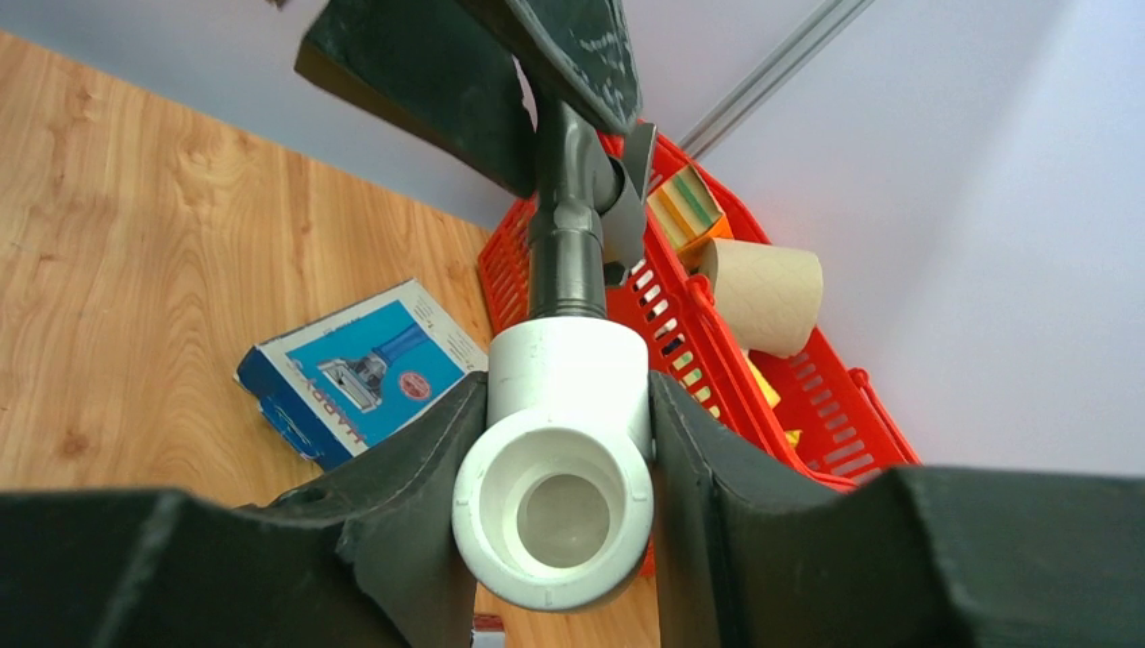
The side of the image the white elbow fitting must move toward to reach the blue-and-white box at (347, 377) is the left.
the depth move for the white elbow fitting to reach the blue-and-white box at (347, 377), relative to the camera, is farther
